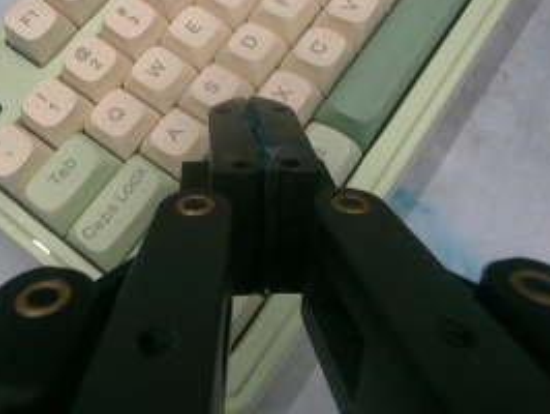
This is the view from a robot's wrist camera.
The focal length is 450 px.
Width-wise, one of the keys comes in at 1.6 cm.
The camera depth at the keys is 14.5 cm.
